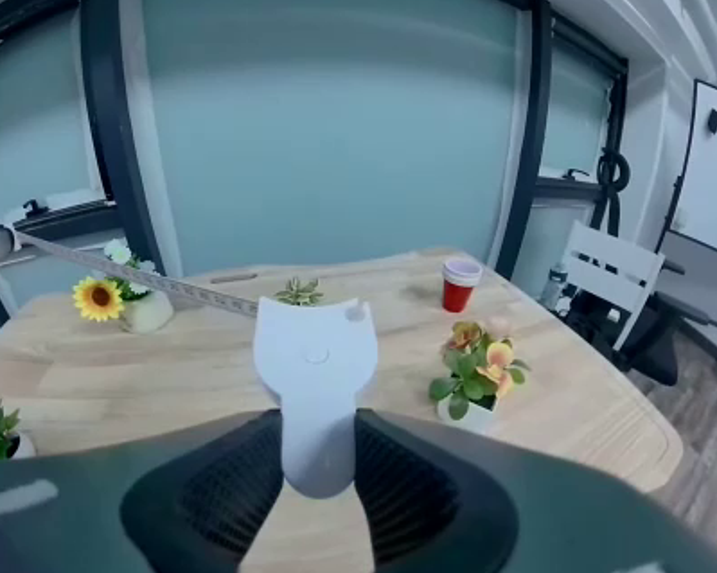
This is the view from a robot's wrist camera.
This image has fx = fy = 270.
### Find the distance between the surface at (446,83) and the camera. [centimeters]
91.7 centimeters, roughly.

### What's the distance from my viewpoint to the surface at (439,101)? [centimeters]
94.7 centimeters from the camera.

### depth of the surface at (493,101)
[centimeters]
Roughly 101.5 centimeters.

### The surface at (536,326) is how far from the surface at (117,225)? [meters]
1.247 meters

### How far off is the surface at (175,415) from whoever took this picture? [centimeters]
It's about 31.0 centimeters away.

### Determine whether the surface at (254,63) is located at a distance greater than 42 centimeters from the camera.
yes

